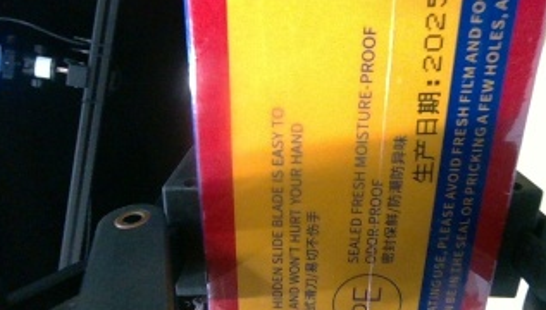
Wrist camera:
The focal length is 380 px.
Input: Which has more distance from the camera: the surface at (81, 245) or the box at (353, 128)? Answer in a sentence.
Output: The surface at (81, 245) is deeper.
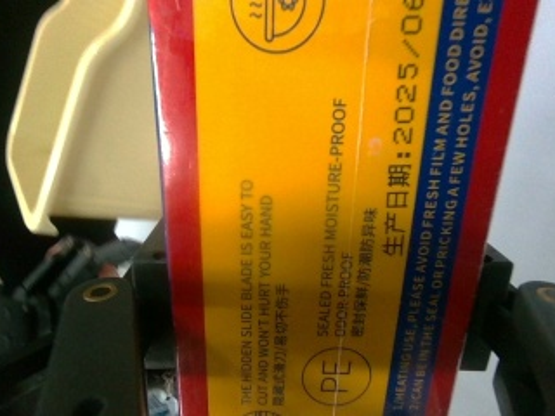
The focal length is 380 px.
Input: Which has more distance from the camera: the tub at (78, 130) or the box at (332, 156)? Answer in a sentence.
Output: The tub is deeper.
